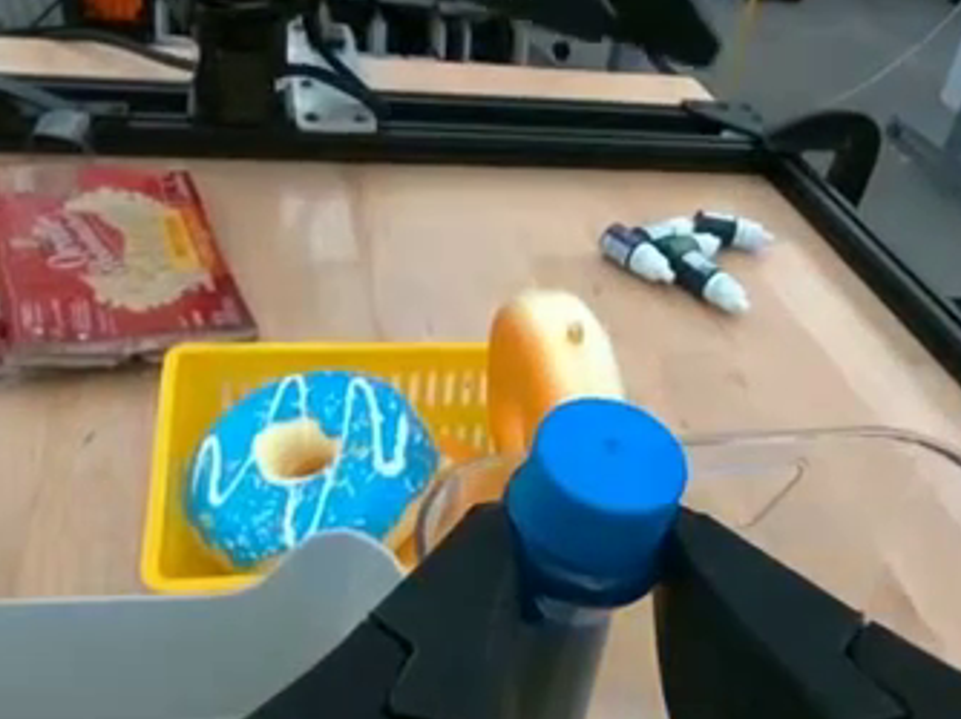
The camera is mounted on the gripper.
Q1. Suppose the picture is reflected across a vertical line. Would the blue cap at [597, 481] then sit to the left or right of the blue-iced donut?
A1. Left.

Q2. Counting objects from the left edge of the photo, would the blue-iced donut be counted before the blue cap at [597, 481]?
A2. Yes.

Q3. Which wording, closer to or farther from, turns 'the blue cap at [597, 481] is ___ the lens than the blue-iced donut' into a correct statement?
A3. Closer to.

